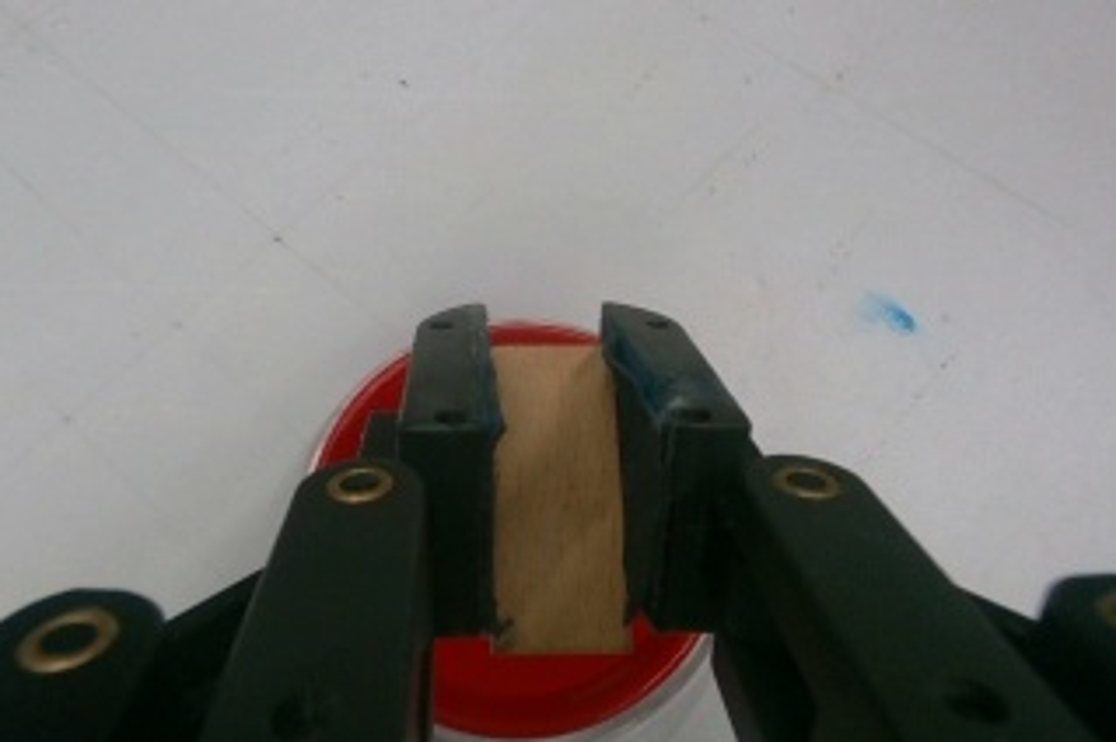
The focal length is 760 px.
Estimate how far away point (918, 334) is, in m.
0.163
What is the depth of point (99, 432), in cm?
16.0
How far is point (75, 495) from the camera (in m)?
0.155
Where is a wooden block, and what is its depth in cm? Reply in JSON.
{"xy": [558, 509], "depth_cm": 9.6}
